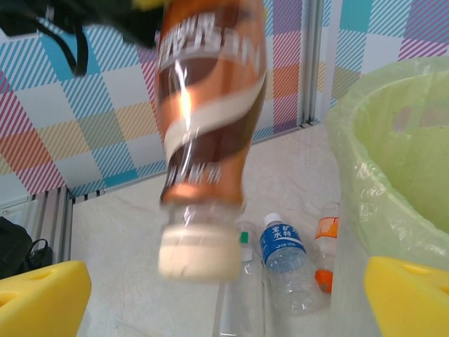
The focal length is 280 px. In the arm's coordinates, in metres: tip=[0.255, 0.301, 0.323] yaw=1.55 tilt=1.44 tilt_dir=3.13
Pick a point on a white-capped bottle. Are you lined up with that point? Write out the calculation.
White-capped bottle: pixel (295, 291)
Spot straight below the gripper: (226, 283)
Gap right in the image ≈ 0.082 m
Gap up in the image ≈ 0.181 m, after correcting for the viewing angle (in raw pixels, the point is below the landing spot)
Image right, in the arm's axes = (cos(yaw), sin(yaw)) = (cos(1.55), sin(1.55)) = (0.021, 1.000)
Image up, in the arm's axes = (-sin(yaw), cos(yaw)) = (-1.000, 0.021)
Move = gap right · image right + gap up · image up = 0.082 · (0.021, 1.000) + 0.181 · (-1.000, 0.021) = (-0.179, 0.086) m
New position = tip + move = (0.255, 0.301) + (-0.179, 0.086) = (0.076, 0.387) m
Distance to move = √((-0.179)² + 0.086²) = 0.199 m
Lined up (within 0.02 m)? 0.199 ≥ 0.02, so no
